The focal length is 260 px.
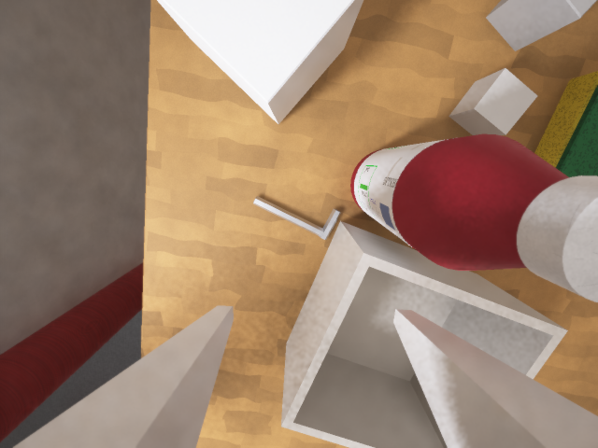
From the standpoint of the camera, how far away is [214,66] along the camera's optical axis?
0.207m

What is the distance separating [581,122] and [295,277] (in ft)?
0.824

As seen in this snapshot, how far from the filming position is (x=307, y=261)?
24.6 cm

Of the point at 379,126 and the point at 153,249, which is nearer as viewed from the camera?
the point at 379,126

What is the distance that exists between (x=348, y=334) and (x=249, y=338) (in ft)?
0.331

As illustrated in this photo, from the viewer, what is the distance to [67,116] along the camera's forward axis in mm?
400

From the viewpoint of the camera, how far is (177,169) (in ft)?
0.740

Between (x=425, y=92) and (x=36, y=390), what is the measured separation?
0.574 m

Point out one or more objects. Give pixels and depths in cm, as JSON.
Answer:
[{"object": "cube", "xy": [493, 105], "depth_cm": 18.5}, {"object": "box", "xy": [268, 42], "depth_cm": 13.1}, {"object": "hex key", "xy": [298, 219], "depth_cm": 22.9}, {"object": "bottle", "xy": [485, 208], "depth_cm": 8.3}, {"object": "sponge", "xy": [574, 130], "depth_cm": 19.6}, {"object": "bin", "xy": [370, 349], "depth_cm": 26.5}]

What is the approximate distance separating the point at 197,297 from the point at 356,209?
0.173 metres

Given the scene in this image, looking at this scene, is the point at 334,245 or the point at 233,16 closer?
the point at 233,16

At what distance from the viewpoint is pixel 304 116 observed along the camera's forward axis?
0.709 ft

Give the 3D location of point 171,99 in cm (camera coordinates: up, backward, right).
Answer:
(10.2, -21.3, -10.4)

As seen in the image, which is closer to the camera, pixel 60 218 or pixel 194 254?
pixel 194 254

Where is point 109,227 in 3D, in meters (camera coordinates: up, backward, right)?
(-0.007, -0.534, -0.387)

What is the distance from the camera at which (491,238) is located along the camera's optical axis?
83 millimetres

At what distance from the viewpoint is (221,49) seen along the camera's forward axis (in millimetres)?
132

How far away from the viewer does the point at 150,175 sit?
0.226 m
